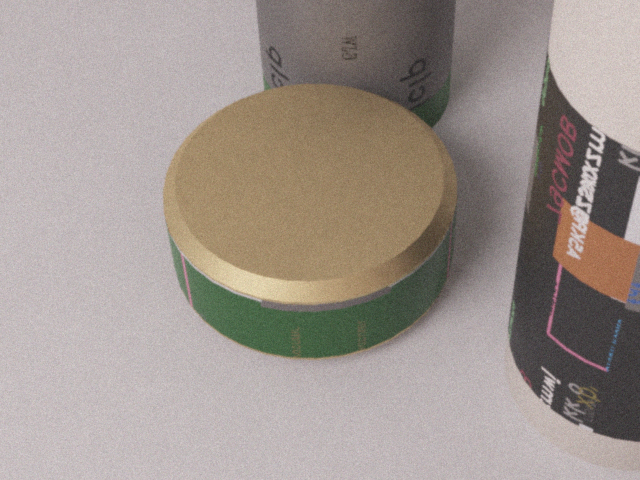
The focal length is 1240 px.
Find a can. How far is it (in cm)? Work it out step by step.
Location: (311, 220)
Edges: (166, 222), (455, 222)
Size in pixels = 455 - 166 = 289 px
True size ≈ 8.1 cm
Depth = focal length * true size / size in pixels = 1240 * 8.1 / 289 = 34.8 cm
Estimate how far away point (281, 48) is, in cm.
38.5
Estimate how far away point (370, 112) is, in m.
0.370
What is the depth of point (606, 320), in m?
0.285
